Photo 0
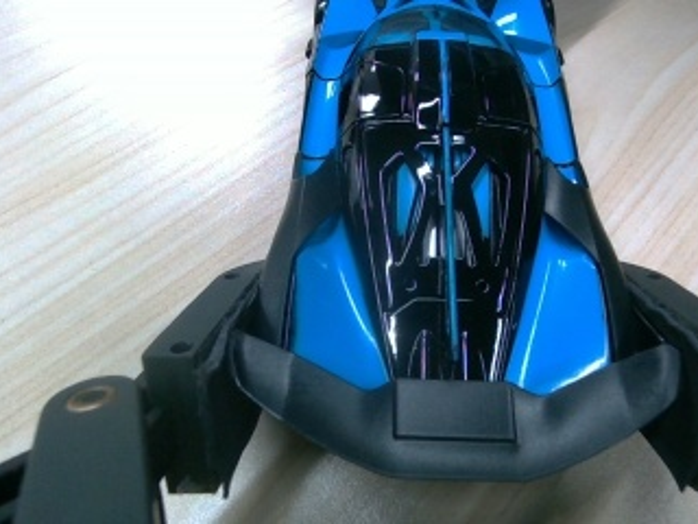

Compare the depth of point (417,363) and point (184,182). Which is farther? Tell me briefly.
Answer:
Probably point (184,182).
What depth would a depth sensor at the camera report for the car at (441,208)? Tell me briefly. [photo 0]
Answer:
Roughly 74 mm from the viewpoint.
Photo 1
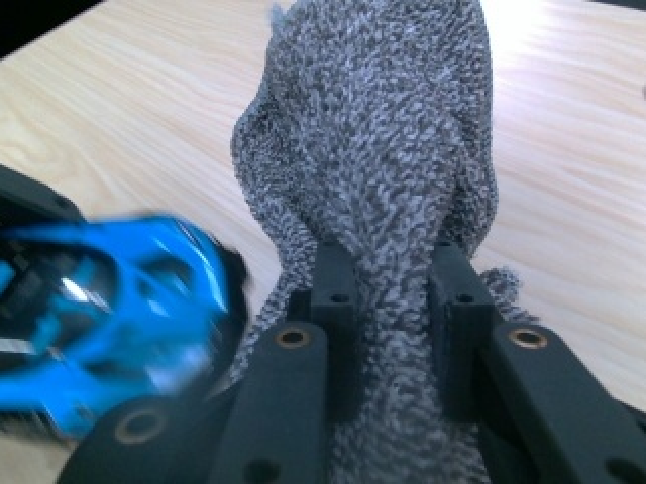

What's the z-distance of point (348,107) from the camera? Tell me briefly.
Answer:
101 mm, roughly.
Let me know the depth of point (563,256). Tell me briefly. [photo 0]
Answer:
About 73 mm.
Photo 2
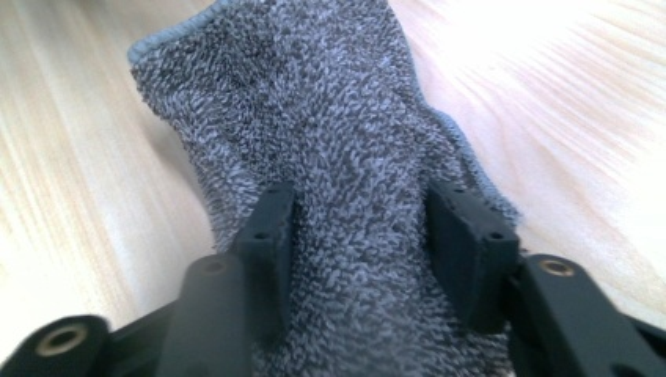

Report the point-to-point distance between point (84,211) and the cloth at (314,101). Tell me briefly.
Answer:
Somewhere around 95 mm.
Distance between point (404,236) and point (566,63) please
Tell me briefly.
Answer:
Close to 139 mm.
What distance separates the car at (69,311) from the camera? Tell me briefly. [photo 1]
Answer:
120 mm, roughly.
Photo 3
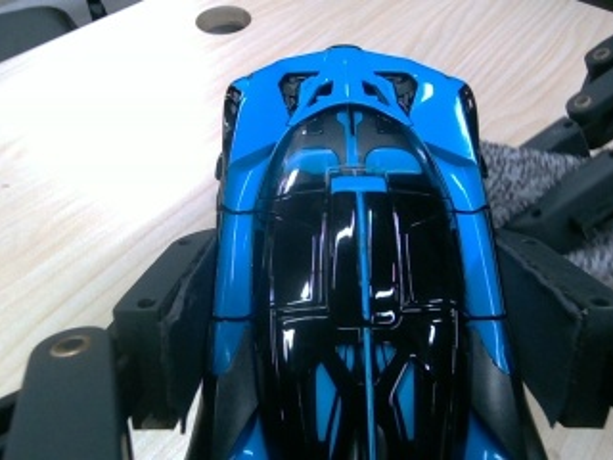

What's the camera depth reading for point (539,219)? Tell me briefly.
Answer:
The depth is 122 mm.
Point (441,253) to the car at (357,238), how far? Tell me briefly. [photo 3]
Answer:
I get 17 mm.
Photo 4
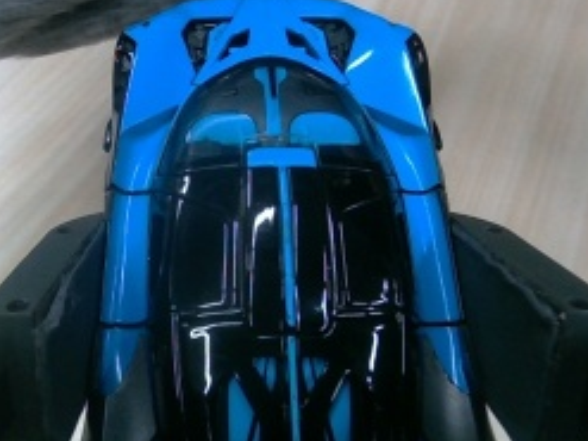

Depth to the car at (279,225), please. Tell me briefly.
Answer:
It's 76 mm away.
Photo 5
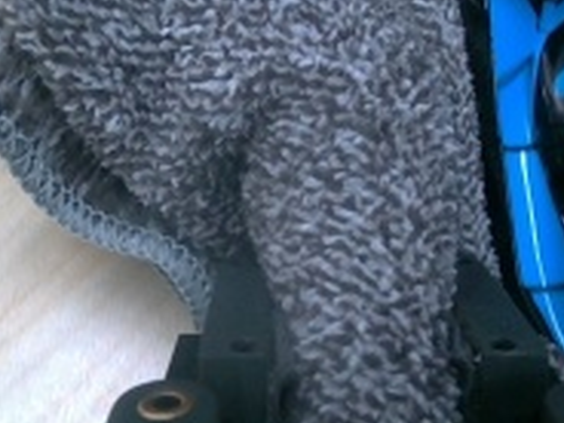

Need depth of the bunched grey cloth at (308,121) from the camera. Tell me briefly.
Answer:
80 mm, roughly.
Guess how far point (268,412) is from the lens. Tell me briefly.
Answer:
I'd say 66 mm.
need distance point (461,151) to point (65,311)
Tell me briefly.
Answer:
Close to 73 mm.
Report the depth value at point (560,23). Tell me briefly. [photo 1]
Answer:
311 mm.
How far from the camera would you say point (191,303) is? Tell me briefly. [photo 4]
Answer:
Estimated at 72 mm.
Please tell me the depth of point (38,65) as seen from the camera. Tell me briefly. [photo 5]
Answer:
Maybe 81 mm.
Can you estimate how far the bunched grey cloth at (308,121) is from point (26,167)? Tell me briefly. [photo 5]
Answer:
About 39 mm apart.
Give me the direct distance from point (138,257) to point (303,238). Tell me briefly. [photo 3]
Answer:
177 mm or so.
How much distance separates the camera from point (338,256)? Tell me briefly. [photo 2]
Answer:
Approximately 80 mm.
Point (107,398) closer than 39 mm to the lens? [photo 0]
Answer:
no
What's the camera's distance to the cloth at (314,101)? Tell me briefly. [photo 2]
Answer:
Its depth is about 100 mm.
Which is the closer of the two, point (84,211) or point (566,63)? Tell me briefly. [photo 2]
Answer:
Point (84,211) is closer to the camera.
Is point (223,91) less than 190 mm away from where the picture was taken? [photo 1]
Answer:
no
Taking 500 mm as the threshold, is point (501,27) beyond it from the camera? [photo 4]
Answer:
no
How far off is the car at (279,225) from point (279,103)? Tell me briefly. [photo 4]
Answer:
Approximately 26 mm.
